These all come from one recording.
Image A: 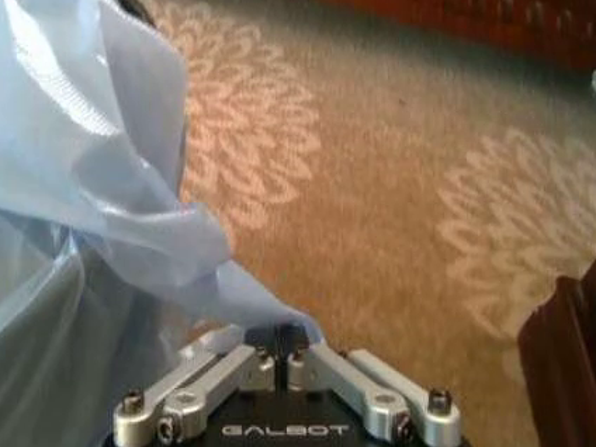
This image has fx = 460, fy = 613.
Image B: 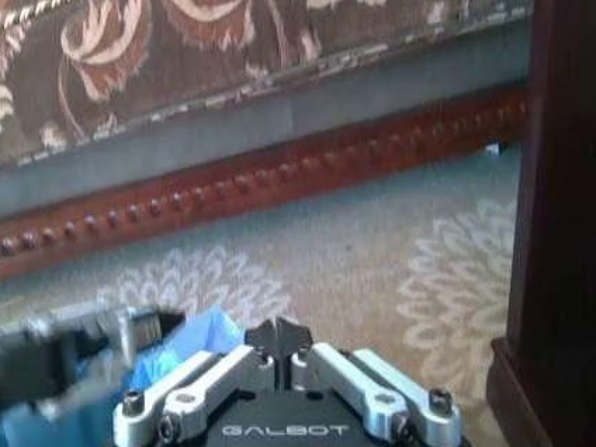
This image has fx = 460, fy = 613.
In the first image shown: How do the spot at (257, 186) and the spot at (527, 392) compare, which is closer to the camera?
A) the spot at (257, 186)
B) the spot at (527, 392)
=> B
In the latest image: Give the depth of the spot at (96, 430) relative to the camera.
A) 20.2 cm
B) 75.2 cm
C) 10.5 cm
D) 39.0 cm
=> D
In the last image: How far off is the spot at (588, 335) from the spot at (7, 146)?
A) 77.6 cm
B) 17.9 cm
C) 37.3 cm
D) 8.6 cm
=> A
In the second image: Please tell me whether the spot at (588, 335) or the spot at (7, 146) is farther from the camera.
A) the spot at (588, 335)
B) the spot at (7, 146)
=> B
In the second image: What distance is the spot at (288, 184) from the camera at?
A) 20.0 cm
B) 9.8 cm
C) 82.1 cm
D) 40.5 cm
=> C
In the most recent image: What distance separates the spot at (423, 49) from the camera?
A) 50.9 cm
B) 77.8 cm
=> B
